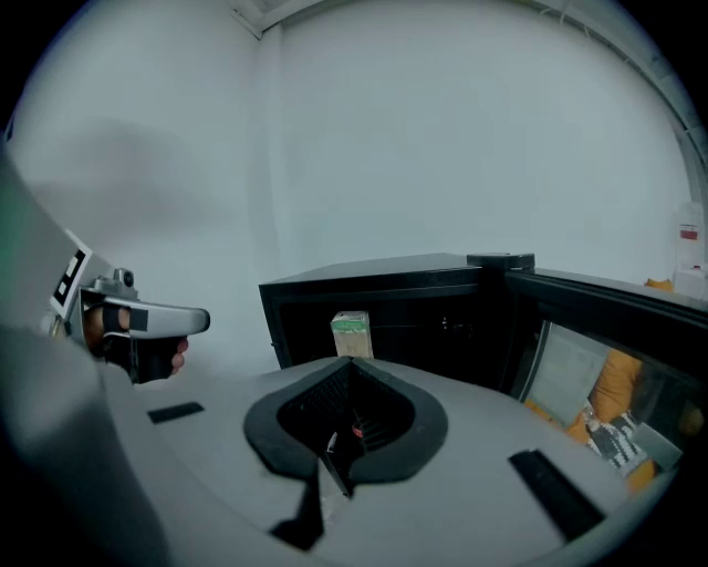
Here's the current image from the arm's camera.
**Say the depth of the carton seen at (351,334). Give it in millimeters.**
Maybe 247 millimeters.

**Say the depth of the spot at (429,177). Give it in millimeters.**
Maybe 451 millimeters.

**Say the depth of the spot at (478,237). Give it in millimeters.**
Maybe 446 millimeters.

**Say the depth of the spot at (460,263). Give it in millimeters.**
Maybe 226 millimeters.

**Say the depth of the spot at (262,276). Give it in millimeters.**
Maybe 650 millimeters.

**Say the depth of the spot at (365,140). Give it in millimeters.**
Maybe 472 millimeters.

